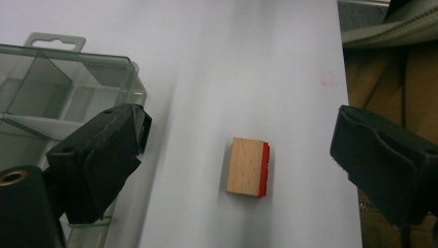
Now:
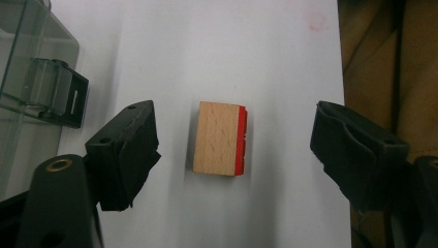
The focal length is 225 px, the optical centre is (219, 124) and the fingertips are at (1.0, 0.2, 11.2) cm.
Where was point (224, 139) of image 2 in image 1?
[251, 166]
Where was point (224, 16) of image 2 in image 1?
[252, 75]
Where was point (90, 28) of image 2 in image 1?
[154, 82]
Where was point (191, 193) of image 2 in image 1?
[223, 210]
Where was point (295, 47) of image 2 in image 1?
[310, 98]
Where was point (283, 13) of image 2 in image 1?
[299, 73]
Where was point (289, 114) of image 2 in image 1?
[305, 150]
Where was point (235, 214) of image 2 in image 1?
[258, 231]
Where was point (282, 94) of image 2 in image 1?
[299, 134]
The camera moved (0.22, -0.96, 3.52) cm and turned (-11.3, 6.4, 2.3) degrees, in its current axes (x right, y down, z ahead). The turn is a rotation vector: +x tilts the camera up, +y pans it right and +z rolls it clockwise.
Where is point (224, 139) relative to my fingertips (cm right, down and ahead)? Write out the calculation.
Match in image 1: (251, 166)
Lens distortion: small
Without the rotation = (251, 166) rotated by (11.3, -6.4, -2.3) degrees = (226, 120)
Parallax in y = 120 - 139 = -19 px
Pixels from centre = 120 - 124 = -4 px
Depth = (focal length * move down - pixels from centre * move ahead) / parallax = (225 * (-0.96) - (-4) * 3.52) / (-19) = (-216 - (-14.08)) / (-19) = -201.92 / (-19) = 10.6 cm
Right of the camera = (x - centre x) * depth / focal length = (224 - 219) * 10.6 / 225 = 0.2 cm
Down from the camera = (y - centre y) * depth / focal length = (139 - 124) * 10.6 / 225 = 0.7 cm
From the fingertips = (right, down, depth) - fingertips = (0.2, 0.7, 10.6) - (1.0, 0.2, 11.2) = (-0.8, 0.5, -0.6) cm
Between the fingers? yes
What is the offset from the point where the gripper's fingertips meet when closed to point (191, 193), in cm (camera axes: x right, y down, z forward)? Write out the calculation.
Match in image 1: (223, 210)
Lens distortion: small
Without the rotation = (223, 210) rotated by (11.3, -6.4, -2.3) degrees = (201, 163)
Parallax in y = 163 - 193 = -30 px
Pixels from centre = 163 - 124 = 39 px
Depth = (focal length * move down - pixels from centre * move ahead) / parallax = (225 * (-0.96) - 39 * 3.52) / (-30) = (-216 - 137.28) / (-30) = -353.28 / (-30) = 11.8 cm
Right of the camera = (x - centre x) * depth / focal length = (191 - 219) * 11.8 / 225 = -1.5 cm
Down from the camera = (y - centre y) * depth / focal length = (193 - 124) * 11.8 / 225 = 3.6 cm
From the fingertips = (right, down, depth) - fingertips = (-1.5, 3.6, 11.8) - (1.0, 0.2, 11.2) = (-2.5, 3.4, 0.6) cm
Between the fingers? no
